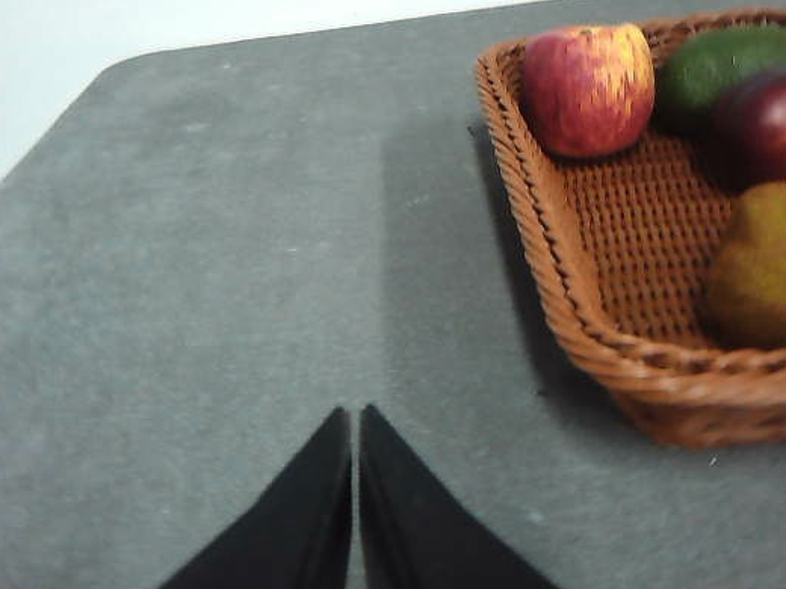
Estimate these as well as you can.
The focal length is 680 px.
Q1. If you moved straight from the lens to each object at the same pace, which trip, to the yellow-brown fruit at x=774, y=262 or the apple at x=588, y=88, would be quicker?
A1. The yellow-brown fruit

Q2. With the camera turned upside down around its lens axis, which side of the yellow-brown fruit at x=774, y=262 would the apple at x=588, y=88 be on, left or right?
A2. Right

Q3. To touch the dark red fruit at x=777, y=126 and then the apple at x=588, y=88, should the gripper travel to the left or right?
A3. Left

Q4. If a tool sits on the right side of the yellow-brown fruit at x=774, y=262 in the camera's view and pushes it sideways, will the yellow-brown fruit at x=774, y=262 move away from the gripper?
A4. No

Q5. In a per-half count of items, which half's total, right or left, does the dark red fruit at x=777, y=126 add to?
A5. Right

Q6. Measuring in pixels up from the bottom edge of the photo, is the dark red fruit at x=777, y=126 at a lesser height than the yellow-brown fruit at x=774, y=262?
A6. No

